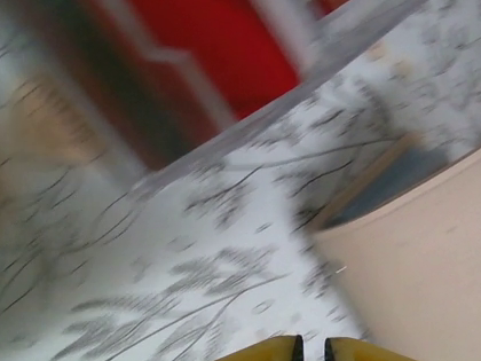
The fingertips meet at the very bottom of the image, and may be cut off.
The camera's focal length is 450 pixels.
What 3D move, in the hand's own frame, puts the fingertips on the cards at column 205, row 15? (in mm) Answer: 24 left; 64 up; 36 forward
